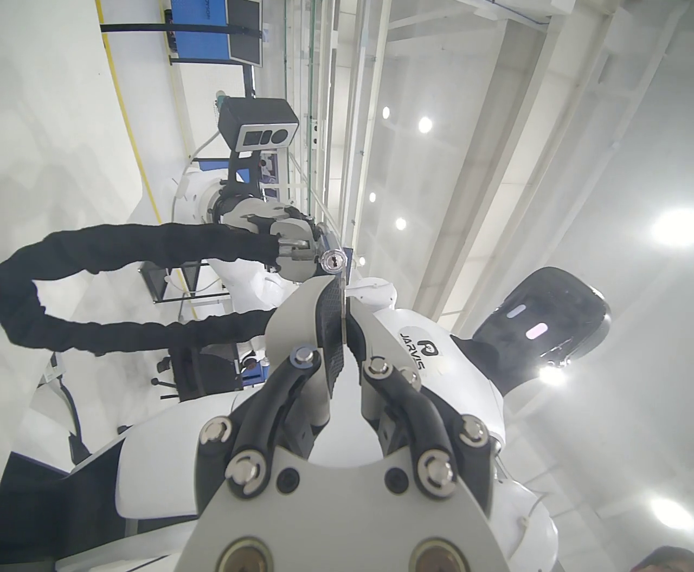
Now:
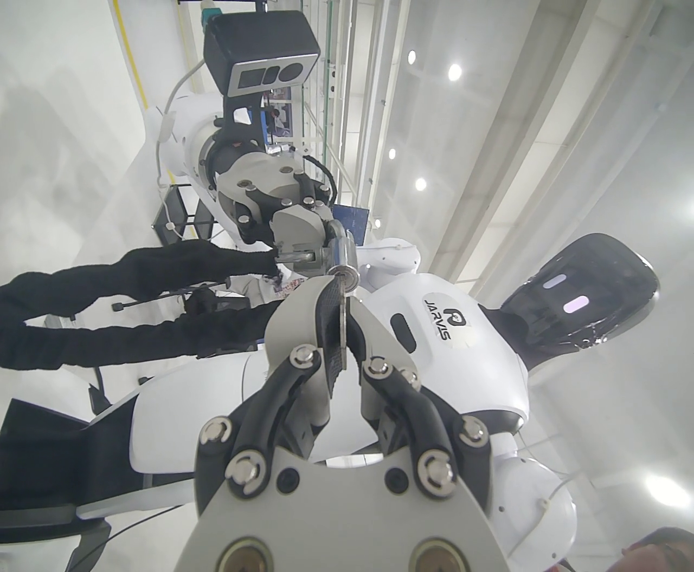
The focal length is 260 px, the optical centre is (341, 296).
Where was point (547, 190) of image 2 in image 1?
[518, 225]
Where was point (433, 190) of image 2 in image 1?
[412, 229]
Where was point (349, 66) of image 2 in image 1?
[330, 121]
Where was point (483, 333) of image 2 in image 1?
[455, 362]
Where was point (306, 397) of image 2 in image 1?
on the gripper
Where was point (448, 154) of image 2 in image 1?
[424, 196]
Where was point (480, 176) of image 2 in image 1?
[455, 215]
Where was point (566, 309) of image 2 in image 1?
[528, 335]
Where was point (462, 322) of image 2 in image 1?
[434, 352]
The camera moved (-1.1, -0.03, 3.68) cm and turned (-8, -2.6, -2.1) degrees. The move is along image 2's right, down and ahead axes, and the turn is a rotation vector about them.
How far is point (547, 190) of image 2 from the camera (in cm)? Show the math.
In image 1: (518, 225)
Lens distortion: too large to triangulate
Depth ≈ 364.8 cm
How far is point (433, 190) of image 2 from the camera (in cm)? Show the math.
In image 1: (412, 229)
Lens distortion: small
With the camera's turn undone = (412, 229) rotated by (8, 2.6, 2.1) degrees = (432, 190)
Shift in x = 432 - 433 = -1 px, too small to triangulate
Depth ≈ 415.8 cm
